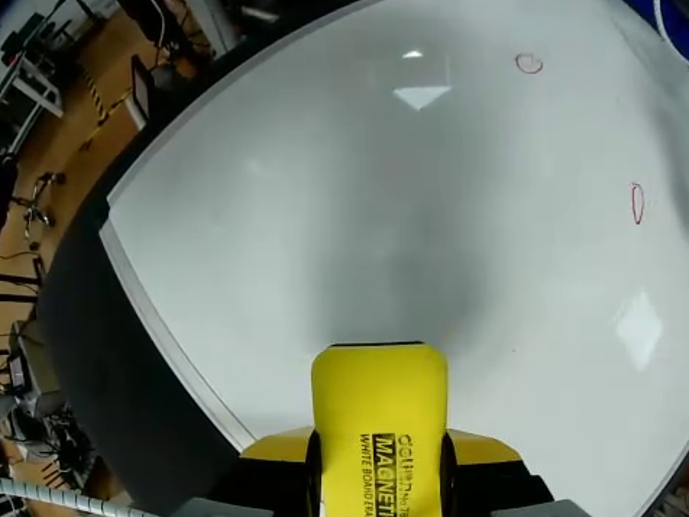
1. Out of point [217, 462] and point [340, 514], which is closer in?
Point [340, 514].
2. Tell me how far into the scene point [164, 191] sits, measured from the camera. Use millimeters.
Approx. 206 mm.
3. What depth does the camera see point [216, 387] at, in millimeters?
Approx. 175 mm.
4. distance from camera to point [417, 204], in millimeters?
Approx. 182 mm.
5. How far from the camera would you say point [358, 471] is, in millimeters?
Approx. 81 mm.
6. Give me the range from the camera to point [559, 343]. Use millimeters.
Approx. 157 mm.
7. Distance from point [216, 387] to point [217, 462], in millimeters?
Approx. 58 mm.
